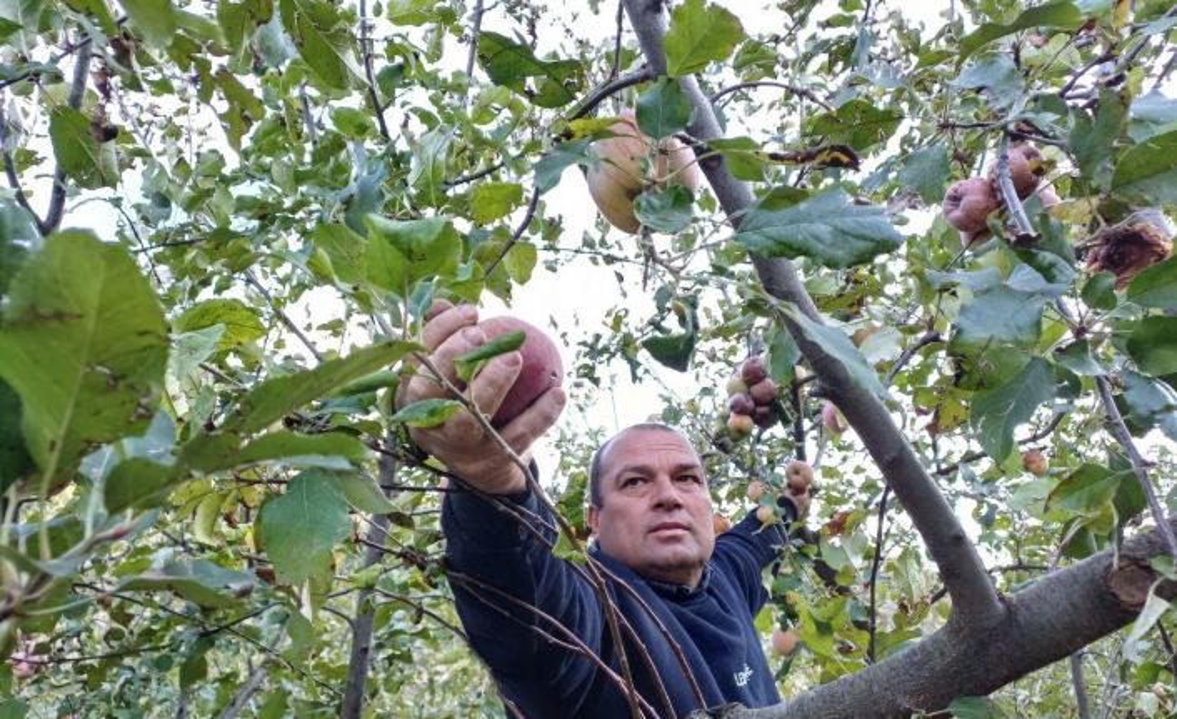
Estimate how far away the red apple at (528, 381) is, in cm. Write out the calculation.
Edges: (500, 315), (500, 429)
True size: about 14.8 cm
Size in pixels = 429 - 315 = 114 px
Focal length: about 910 px
Distance from the camera = focal length * true size / size in pixels = 910 * 14.8 / 114 = 118.1 cm
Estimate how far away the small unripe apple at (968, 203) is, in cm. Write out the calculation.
Edges: (972, 177), (972, 237)
True size: about 9.3 cm
Size in pixels = 237 - 177 = 60 px
Distance from the camera = focal length * true size / size in pixels = 910 * 9.3 / 60 = 141.1 cm
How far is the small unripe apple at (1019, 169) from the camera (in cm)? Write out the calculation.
Edges: (1021, 140), (1022, 200)
True size: about 9.6 cm
Size in pixels = sqrt((1022 - 1021)^2 + (200 - 140)^2) = 60 px
Distance from the camera = focal length * true size / size in pixels = 910 * 9.6 / 60 = 145.6 cm
